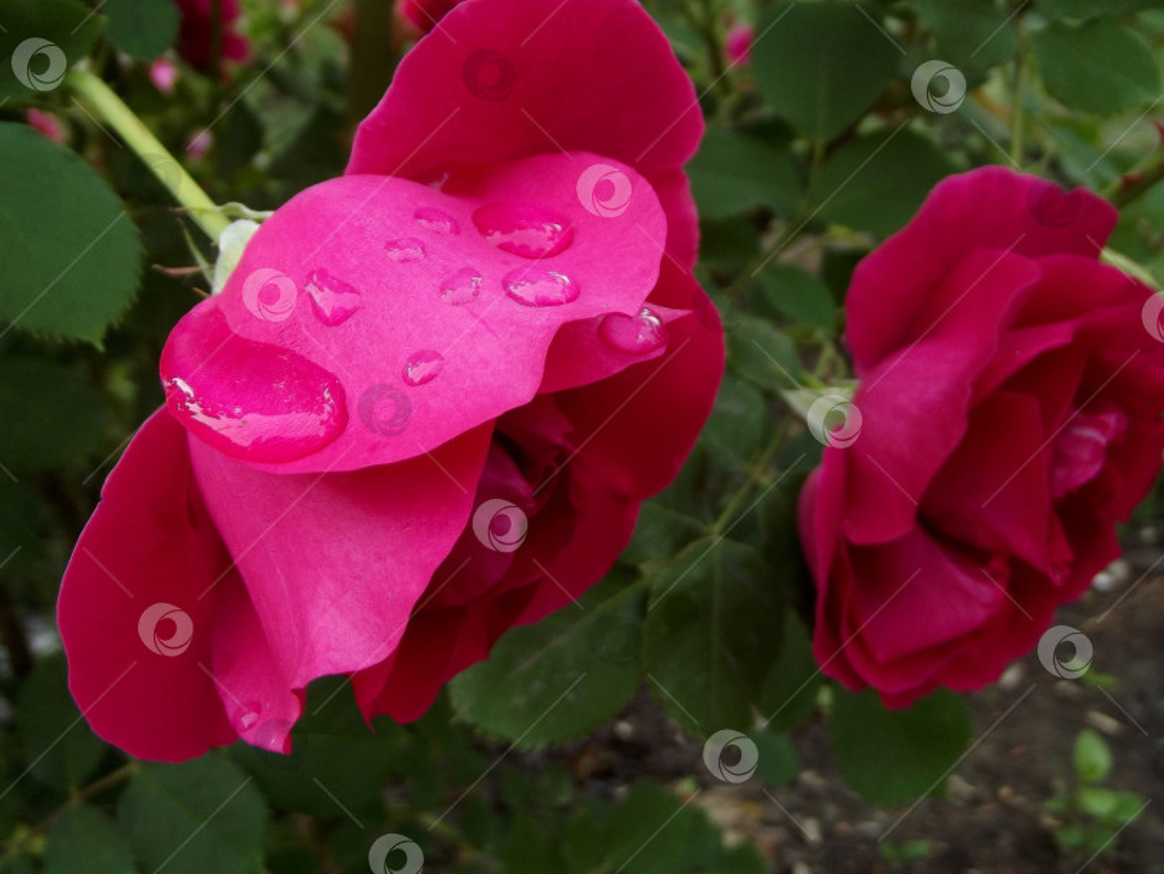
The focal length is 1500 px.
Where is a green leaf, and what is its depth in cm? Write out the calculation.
Pixel: (556, 672)
Opposite edges: (470, 722), (641, 621)
Apparent span = √((641 - 470)² + (722 - 621)²) = 199 px
Physical span ≈ 2.5 cm
Depth = focal length · physical span / apparent span = 1500 · 2.5 / 199 = 18.8 cm
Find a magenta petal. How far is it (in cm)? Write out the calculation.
Pixel: (400, 314)
Opposite edges: (171, 404), (658, 214)
Apparent span = √((658 - 171)² + (404 - 214)²) = 523 px
Physical span ≈ 4.1 cm
Depth = focal length · physical span / apparent span = 1500 · 4.1 / 523 = 11.8 cm
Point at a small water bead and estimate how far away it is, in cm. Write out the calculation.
Pixel: (250, 394)
Opposite edges: (163, 355), (341, 433)
Apparent span = √((341 - 163)² + (433 - 355)²) = 194 px
Physical span ≈ 1.5 cm
Depth = focal length · physical span / apparent span = 1500 · 1.5 / 194 = 11.6 cm
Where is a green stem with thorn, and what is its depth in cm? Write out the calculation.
Pixel: (147, 150)
Opposite edges: (72, 69), (222, 232)
Apparent span = √((222 - 72)² + (232 - 69)²) = 222 px
Physical span ≈ 2.1 cm
Depth = focal length · physical span / apparent span = 1500 · 2.1 / 222 = 14.2 cm
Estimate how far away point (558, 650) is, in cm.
18.9
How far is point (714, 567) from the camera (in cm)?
18.6
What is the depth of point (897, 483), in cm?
15.9
